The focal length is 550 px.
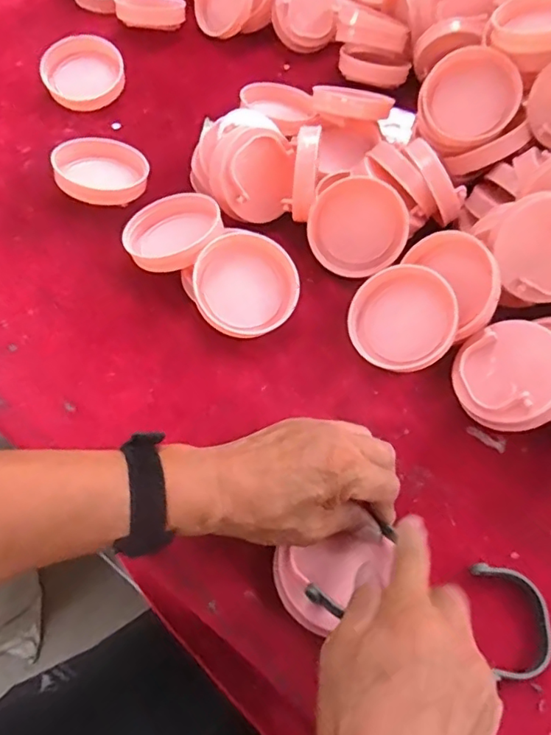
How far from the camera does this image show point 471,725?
0.27 meters

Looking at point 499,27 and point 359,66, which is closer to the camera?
point 499,27

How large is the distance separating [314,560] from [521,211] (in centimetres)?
33.8

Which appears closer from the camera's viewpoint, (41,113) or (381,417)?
(381,417)

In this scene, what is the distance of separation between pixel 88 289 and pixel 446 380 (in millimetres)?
336

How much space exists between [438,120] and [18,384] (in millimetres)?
485

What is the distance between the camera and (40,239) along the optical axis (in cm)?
52.6

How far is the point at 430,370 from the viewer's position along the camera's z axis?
1.606 ft

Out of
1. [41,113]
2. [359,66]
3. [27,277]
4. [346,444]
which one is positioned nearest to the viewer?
[346,444]

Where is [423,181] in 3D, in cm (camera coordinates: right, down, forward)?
(14.3, -17.9, 52.5)

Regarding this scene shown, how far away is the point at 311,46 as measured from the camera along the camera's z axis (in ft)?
2.38

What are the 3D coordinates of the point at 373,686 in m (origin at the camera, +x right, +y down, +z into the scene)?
(0.049, 0.158, 0.271)

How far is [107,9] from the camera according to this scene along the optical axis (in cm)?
71.3

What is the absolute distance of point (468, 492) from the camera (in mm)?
446

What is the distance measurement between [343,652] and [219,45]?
0.72m

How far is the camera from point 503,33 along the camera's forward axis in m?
0.55

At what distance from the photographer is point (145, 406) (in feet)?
1.46

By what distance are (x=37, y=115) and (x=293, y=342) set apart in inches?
15.83

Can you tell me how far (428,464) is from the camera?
1.491 feet

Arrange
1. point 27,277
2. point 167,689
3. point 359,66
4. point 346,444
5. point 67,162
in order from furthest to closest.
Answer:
1. point 359,66
2. point 67,162
3. point 27,277
4. point 167,689
5. point 346,444

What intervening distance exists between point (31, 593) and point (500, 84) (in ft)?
3.25

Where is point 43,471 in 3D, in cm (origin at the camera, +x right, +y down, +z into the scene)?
(-12.6, 5.7, 29.8)

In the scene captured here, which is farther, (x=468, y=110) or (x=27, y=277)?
(x=468, y=110)
